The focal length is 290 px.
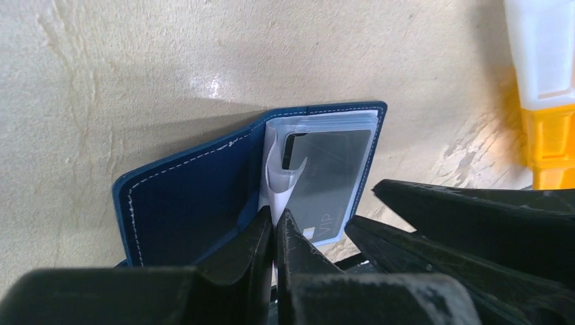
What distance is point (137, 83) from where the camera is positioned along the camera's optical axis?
10.9cm

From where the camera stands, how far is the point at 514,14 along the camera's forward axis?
0.161m

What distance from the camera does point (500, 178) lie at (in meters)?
0.377

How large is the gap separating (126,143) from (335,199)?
0.120 metres

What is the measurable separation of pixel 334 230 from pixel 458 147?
15.5 cm

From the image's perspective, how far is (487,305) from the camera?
96 mm

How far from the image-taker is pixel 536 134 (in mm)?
260

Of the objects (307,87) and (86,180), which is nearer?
(86,180)

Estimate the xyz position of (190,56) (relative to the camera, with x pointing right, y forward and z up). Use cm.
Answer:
(-4.0, 11.4, 4.3)

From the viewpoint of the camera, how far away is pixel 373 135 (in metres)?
0.176

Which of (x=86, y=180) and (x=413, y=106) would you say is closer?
(x=86, y=180)

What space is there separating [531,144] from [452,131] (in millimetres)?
104

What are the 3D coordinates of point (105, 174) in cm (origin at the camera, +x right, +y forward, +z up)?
(-7.8, 12.1, -0.4)

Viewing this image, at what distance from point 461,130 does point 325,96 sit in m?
0.163

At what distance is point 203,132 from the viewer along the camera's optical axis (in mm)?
133

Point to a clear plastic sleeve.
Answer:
[279,177]

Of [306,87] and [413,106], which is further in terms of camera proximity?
[413,106]

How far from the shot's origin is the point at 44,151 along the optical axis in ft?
0.344
